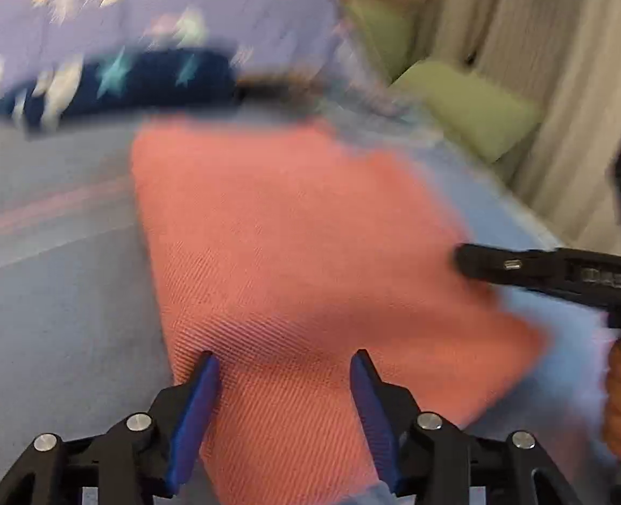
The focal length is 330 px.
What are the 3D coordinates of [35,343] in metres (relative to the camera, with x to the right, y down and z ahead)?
(-0.132, 0.042, 0.115)

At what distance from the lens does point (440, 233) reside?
21.7cm

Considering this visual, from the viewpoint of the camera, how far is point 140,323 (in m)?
0.142

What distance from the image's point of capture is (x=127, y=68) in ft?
1.017

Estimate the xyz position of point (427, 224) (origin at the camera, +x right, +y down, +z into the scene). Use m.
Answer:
(0.081, -0.020, 0.219)

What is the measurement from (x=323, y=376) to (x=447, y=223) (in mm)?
162

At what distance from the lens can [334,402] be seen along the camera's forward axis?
112 millimetres

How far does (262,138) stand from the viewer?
26.2 centimetres

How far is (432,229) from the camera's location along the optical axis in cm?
21.8

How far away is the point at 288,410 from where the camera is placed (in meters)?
0.106

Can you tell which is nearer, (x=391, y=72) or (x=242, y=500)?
(x=242, y=500)

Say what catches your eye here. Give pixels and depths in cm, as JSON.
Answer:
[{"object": "blue bedspread", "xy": [7, 332], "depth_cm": 11.2}, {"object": "lilac patterned sheet", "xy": [159, 6], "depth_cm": 69.2}, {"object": "salmon-pink cloth", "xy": [305, 269], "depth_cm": 15.5}]

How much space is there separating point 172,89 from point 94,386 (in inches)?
13.29

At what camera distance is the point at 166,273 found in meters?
0.136

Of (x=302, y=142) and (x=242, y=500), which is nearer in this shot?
(x=242, y=500)

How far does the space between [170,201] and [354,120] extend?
0.953 ft

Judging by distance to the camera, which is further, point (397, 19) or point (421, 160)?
point (397, 19)

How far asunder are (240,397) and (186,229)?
0.286ft
